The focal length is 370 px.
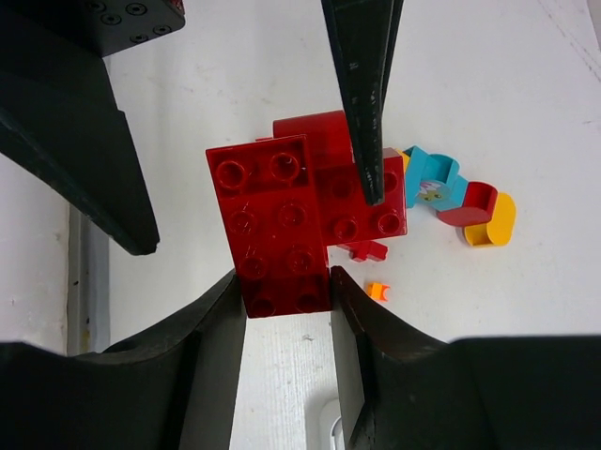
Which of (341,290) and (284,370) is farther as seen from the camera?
(284,370)

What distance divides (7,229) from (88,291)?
87mm

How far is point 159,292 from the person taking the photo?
1.122 feet

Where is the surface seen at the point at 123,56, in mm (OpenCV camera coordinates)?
(-185, -177, 380)

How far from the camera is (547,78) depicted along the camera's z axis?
52.5cm

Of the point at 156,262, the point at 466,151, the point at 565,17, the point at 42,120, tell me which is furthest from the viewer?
the point at 565,17

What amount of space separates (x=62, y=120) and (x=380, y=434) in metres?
0.119

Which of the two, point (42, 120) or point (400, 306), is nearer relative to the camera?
point (42, 120)

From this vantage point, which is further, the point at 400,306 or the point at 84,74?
the point at 400,306

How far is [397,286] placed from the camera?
402mm

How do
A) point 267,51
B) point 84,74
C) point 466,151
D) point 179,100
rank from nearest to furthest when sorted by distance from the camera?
point 84,74 → point 179,100 → point 267,51 → point 466,151

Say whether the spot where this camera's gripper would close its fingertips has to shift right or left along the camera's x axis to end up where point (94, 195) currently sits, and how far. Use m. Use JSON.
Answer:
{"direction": "left", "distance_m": 0.060}

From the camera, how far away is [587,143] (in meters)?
0.517

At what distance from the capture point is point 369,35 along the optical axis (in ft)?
0.278

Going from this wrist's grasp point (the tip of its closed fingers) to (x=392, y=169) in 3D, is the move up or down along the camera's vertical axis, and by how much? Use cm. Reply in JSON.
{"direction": "up", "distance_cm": 4.0}

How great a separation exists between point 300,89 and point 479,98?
24.5cm

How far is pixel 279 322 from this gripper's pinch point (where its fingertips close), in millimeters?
227

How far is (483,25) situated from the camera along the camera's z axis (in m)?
0.516

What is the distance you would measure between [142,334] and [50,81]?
0.269 ft

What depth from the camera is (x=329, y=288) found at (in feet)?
0.427

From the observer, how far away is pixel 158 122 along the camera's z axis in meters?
0.375

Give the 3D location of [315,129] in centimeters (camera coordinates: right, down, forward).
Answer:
(0.5, -3.9, 14.7)

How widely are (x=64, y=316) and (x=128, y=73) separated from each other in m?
0.245

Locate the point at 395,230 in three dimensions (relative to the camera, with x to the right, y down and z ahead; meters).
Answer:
(0.035, 0.001, 0.139)

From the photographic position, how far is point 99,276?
333 mm

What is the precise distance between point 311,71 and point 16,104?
14.87 inches

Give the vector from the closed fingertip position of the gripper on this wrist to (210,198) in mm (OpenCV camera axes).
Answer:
(-86, -49, 223)
